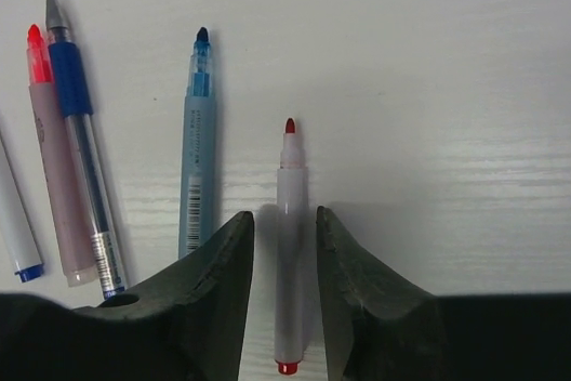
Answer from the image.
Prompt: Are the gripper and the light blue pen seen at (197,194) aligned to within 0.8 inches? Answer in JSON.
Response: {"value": false}

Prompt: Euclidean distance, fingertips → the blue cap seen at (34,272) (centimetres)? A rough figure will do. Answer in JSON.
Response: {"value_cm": 11}

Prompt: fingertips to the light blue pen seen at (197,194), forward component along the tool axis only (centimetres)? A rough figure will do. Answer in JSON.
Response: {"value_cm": 1}

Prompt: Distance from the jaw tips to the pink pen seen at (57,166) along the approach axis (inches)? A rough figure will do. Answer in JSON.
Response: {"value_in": 1}

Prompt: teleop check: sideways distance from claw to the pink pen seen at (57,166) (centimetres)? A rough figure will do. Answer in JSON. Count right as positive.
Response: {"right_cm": -9}

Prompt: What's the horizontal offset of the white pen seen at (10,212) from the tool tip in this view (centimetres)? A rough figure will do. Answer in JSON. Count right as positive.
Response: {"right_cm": -11}

